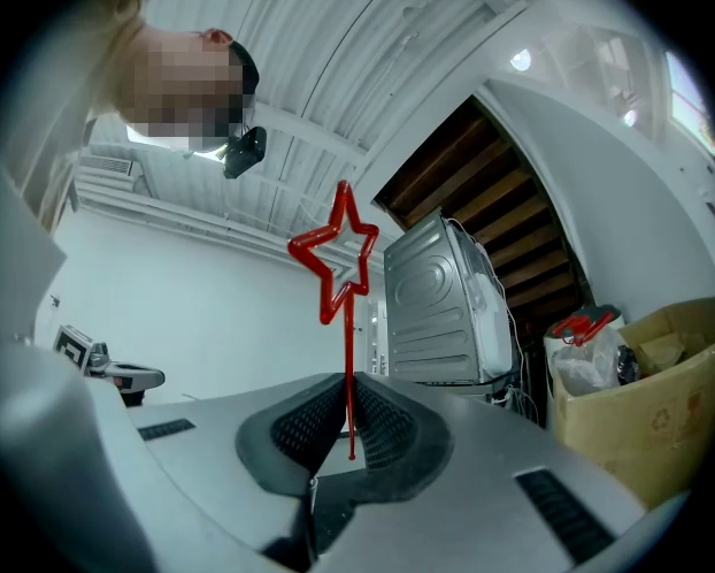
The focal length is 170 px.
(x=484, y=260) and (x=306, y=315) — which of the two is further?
(x=306, y=315)

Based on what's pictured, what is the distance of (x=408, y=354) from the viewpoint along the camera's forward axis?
79.0cm

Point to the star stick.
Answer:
(348, 352)

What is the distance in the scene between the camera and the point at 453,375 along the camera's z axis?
1.902ft

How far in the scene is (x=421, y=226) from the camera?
0.923 m

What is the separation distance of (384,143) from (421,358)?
4.658 feet

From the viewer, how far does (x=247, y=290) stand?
6.331 feet

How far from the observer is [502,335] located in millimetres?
590

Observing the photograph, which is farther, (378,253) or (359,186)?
(378,253)

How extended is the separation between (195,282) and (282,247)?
1.144 meters

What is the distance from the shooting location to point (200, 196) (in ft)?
5.070

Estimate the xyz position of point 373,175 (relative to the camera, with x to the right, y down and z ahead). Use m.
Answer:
(0.132, -0.923, 1.311)

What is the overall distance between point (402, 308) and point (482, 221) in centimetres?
118.8

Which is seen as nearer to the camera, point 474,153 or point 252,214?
point 474,153

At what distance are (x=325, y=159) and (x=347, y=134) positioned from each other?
0.309 m

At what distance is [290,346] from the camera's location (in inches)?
77.51

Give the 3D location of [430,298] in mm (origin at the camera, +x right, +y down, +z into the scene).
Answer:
(338, 55, 775)

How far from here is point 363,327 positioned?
8.425 ft
